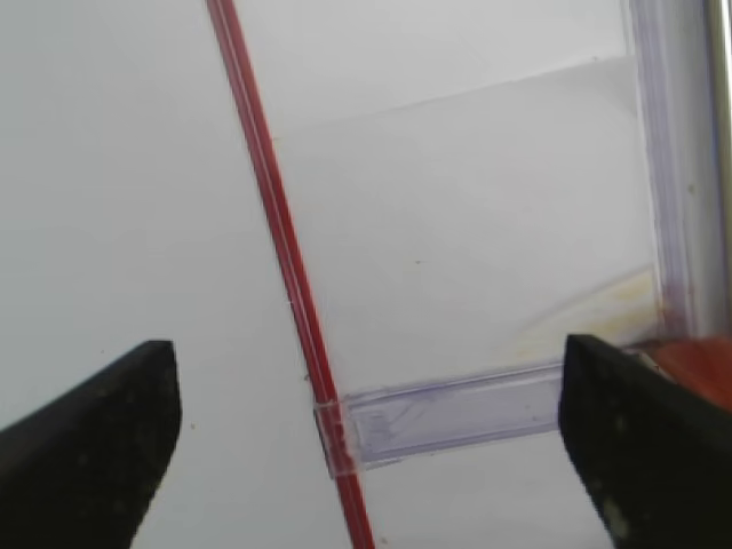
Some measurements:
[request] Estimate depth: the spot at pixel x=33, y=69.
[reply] 233 millimetres
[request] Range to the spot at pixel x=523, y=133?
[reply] 234 millimetres
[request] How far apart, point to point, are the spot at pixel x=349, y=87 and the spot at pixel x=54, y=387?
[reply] 201 millimetres
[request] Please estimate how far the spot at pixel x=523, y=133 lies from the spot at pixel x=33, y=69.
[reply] 204 millimetres
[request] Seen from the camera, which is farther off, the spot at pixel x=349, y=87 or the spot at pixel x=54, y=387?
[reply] the spot at pixel x=54, y=387
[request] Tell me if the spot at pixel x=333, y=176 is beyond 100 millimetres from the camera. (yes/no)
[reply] yes
